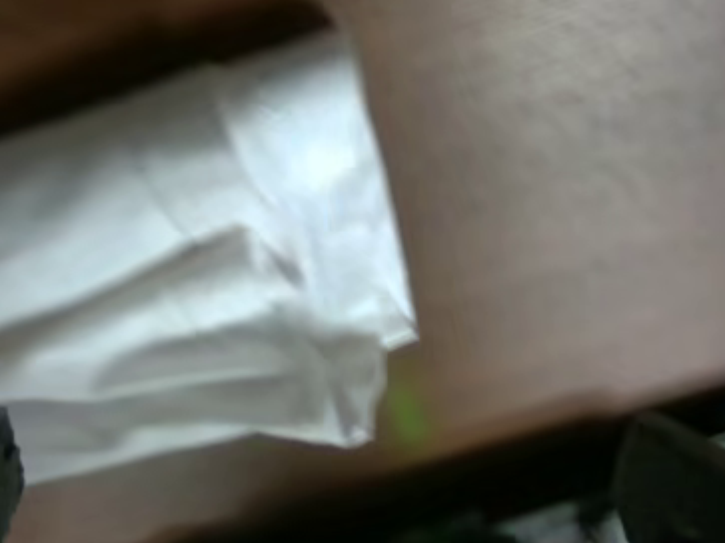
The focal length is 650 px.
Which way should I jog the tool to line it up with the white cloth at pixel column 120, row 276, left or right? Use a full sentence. The white cloth at pixel column 120, row 276 is positioned to the gripper's left.
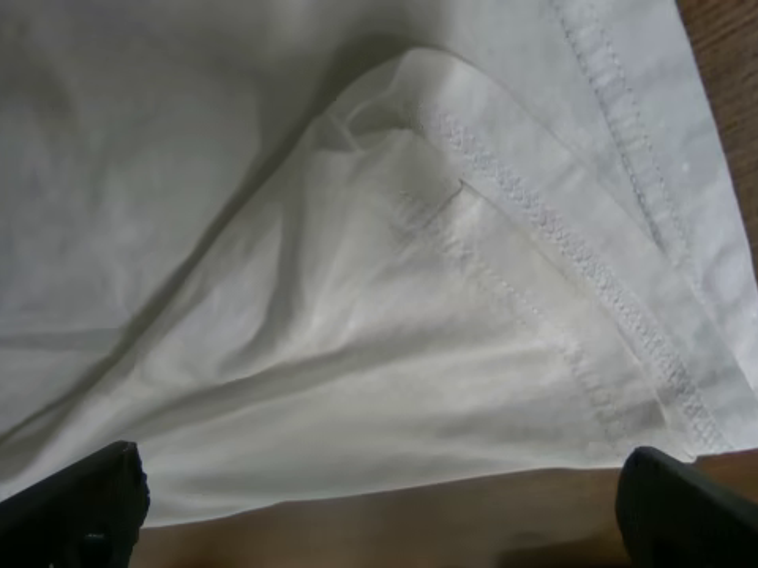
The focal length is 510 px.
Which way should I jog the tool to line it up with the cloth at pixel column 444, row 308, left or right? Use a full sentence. The cloth at pixel column 444, row 308 is positioned to the gripper's right.
